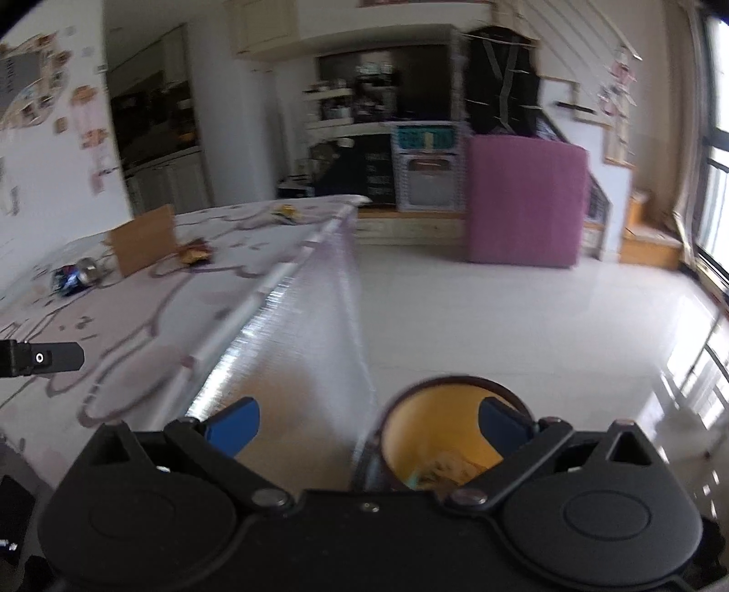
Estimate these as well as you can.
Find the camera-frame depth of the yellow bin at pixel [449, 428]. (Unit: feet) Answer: 2.1 feet
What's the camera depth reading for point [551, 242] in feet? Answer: 5.9 feet
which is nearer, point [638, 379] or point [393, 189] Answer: point [638, 379]
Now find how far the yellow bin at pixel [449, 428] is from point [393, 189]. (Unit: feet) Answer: 6.1 feet
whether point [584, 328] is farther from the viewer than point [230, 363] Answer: yes
